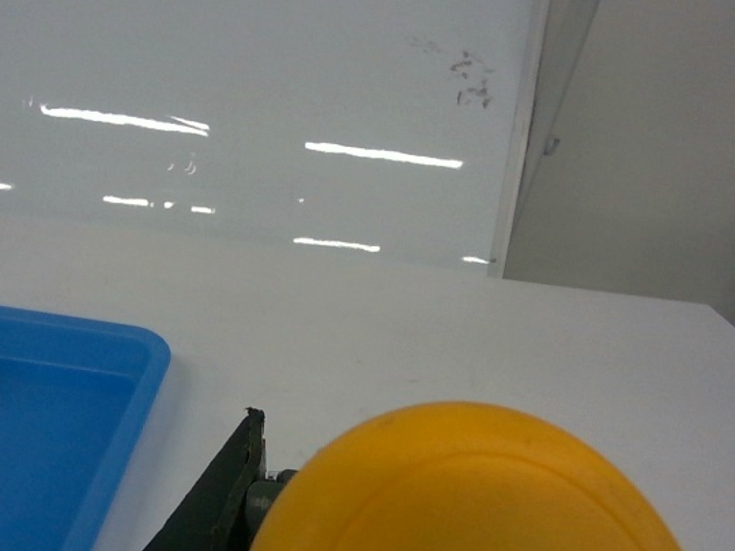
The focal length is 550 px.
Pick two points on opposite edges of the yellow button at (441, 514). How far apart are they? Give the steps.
Physical size ≈ 4.9 cm
Opposite edges: (267, 514), (656, 514)
Apparent size = 656 - 267 = 389 px
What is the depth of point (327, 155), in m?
0.606
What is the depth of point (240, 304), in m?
0.504
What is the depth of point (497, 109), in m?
0.611
